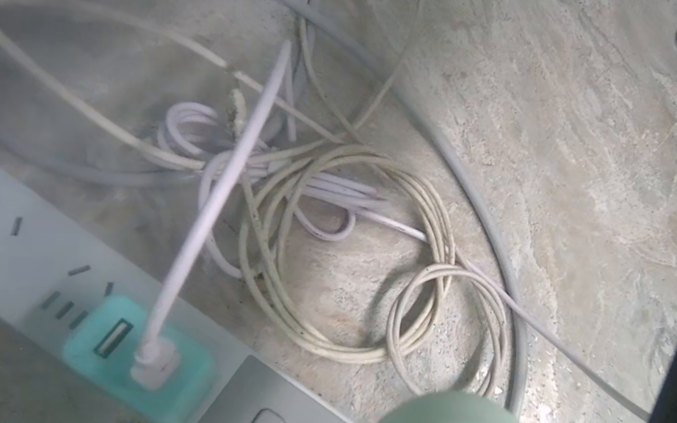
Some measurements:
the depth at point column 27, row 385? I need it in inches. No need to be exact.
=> About 9 in
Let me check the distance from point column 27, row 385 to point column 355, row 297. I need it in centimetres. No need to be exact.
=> About 15 cm
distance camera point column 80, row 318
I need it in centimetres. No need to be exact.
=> About 22 cm
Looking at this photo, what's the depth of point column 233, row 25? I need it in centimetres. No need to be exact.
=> About 33 cm
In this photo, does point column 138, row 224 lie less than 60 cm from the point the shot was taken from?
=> Yes
